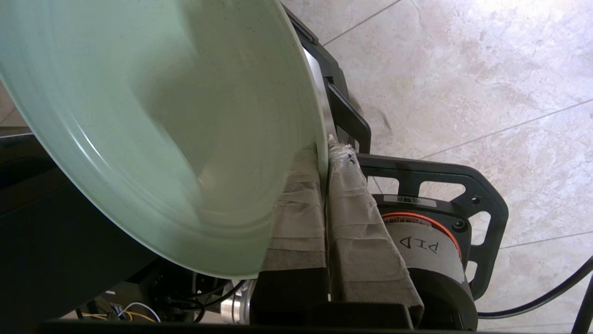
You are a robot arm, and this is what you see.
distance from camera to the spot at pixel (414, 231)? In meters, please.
0.217 meters.
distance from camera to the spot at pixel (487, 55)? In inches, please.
22.1 inches.
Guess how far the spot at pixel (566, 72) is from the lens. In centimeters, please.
54.3 centimeters.
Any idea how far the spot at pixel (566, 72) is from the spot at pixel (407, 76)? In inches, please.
10.8 inches.
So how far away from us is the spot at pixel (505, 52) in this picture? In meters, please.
0.550 meters.
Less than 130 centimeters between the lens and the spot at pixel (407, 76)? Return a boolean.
True
